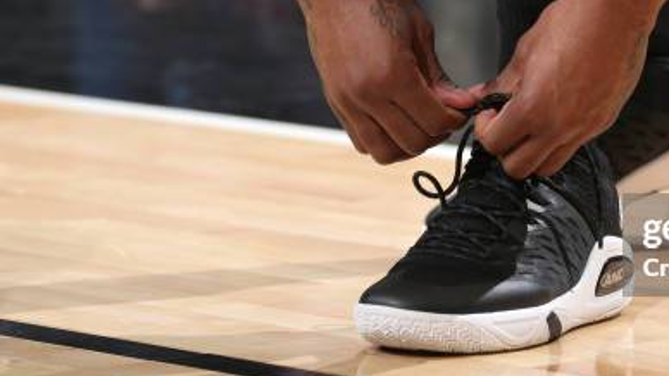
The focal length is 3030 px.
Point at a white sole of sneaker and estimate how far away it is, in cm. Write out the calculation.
Location: (504, 319)
Edge pixels: (369, 340), (625, 292)
Apparent size = √((625 − 369)² + (340 − 292)²) = 260 px
Real size ≈ 21.2 cm
Distance = focal length × real size / apparent size = 3030 × 21.2 / 260 = 247.1 cm
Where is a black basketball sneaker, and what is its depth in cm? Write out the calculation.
Location: (504, 261)
Edge pixels: (356, 323), (618, 209)
Apparent size = √((618 − 356)² + (323 − 209)²) = 286 px
Real size ≈ 23.9 cm
Distance = focal length × real size / apparent size = 3030 × 23.9 / 286 = 253.2 cm
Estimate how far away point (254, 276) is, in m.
2.70
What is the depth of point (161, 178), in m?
3.09
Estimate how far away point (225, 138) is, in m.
3.33
